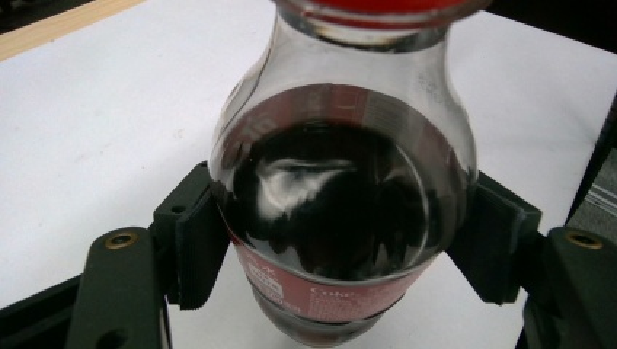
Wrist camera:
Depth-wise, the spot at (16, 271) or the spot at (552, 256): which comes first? The spot at (552, 256).
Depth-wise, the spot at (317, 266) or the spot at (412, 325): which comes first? The spot at (317, 266).
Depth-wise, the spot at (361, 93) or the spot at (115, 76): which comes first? The spot at (361, 93).
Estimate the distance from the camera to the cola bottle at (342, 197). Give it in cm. 6.6 centimetres.
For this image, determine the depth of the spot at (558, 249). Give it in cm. 6.4 centimetres.
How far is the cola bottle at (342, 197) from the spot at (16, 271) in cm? 23.8 centimetres.
